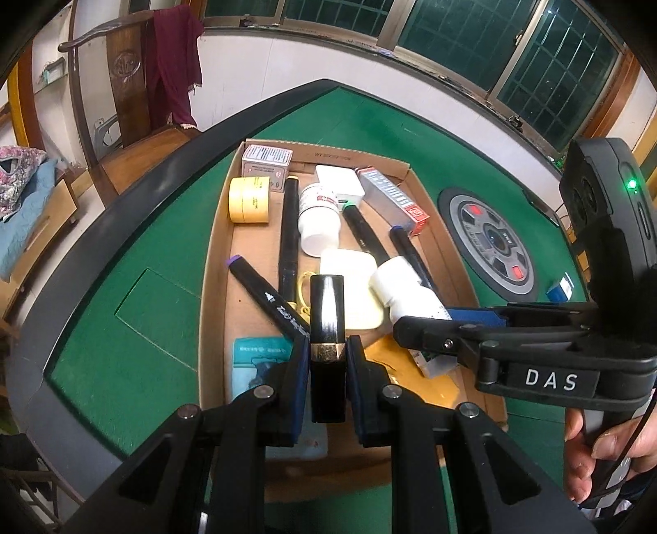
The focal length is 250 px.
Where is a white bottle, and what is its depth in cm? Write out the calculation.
Position in the image: (318, 203)
Edge pixels: (298, 220), (340, 220)
Span in pixels = 340 - 298 = 42 px
Actual span: about 3.3 cm
Distance = focal length * actual span / span in pixels = 250 * 3.3 / 42 = 19.6 cm
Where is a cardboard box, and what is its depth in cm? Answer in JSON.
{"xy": [229, 314], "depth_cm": 16.8}
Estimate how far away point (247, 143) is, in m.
0.229
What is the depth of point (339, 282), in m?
0.129
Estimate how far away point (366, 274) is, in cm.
18.5
